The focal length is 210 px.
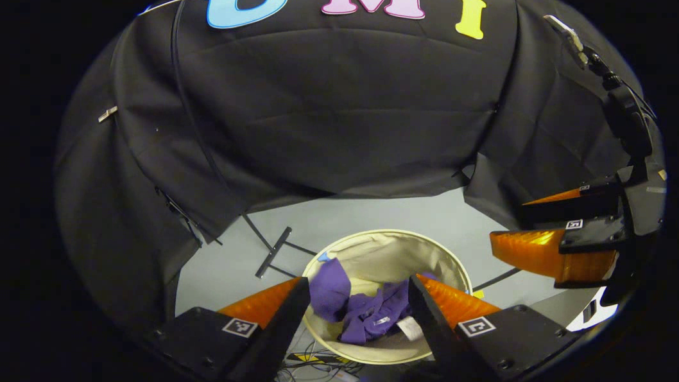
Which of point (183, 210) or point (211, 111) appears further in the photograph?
point (183, 210)

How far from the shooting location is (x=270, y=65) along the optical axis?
1.663 ft

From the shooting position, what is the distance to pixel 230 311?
3.45 inches

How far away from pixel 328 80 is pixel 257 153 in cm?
40.8

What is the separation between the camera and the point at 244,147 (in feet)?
2.345

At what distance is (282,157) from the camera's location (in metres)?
0.763

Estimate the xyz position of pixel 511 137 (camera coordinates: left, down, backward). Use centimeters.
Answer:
(-65.3, -22.7, -55.6)

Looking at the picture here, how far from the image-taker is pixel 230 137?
67.2 centimetres

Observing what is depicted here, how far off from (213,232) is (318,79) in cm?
97.7

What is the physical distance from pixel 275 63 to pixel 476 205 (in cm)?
115.2

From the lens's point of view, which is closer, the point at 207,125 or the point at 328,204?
the point at 207,125

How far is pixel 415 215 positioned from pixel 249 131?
0.881 meters

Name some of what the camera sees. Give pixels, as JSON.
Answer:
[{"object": "purple garment", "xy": [365, 311]}, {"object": "round cream laundry hamper", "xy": [391, 250]}]

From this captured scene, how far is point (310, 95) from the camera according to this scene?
58.2 centimetres

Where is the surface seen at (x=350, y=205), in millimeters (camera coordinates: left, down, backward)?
(-53, 82, -1043)

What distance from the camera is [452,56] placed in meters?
0.411

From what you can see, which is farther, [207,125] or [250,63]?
[207,125]

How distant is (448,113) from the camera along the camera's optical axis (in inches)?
22.74
